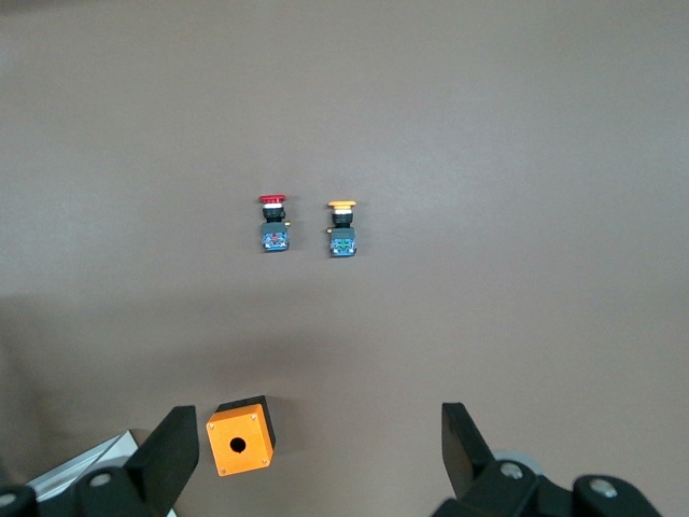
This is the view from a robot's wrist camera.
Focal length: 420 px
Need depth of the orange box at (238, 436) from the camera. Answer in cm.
56 cm.
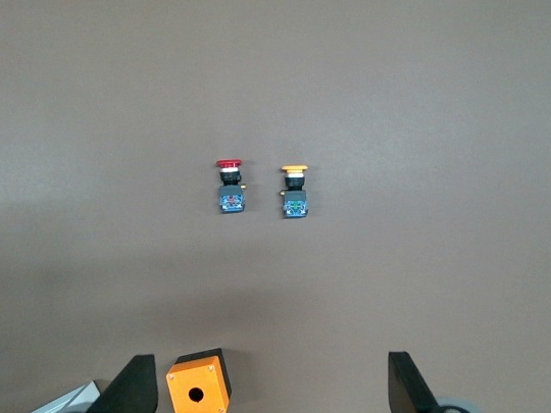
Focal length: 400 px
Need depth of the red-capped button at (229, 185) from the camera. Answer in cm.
60 cm.
